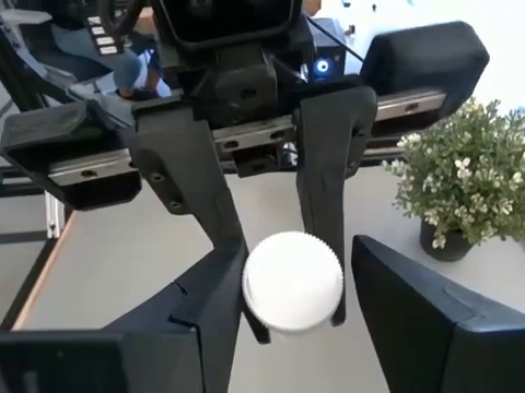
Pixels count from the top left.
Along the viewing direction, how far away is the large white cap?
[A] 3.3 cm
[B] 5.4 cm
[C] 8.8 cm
C

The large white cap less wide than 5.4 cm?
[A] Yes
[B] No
A

